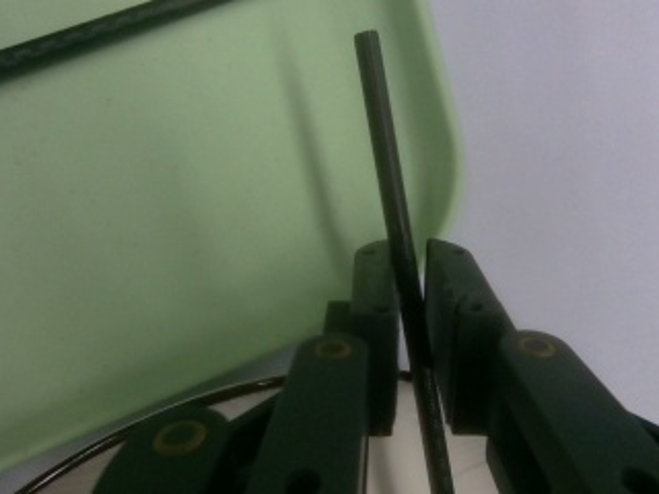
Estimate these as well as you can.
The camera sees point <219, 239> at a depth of 4.5 in.
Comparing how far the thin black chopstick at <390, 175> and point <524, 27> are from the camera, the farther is point <524, 27>.
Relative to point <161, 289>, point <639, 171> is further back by 1.5 in.
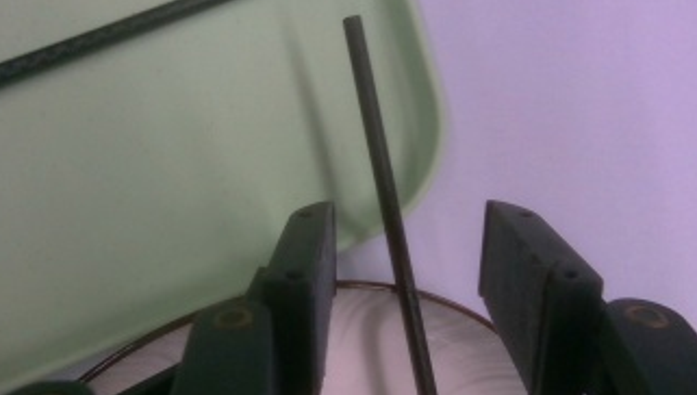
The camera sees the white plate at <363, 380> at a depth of 5.9 in.
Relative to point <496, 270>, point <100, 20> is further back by 1.5 in.
